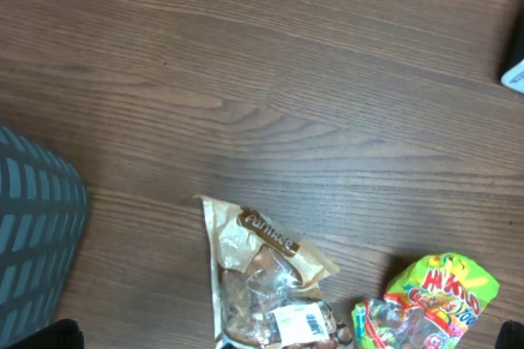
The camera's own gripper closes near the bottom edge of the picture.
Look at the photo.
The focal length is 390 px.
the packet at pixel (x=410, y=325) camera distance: 0.401 metres
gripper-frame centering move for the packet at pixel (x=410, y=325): Right by 0.131 metres and down by 0.216 metres
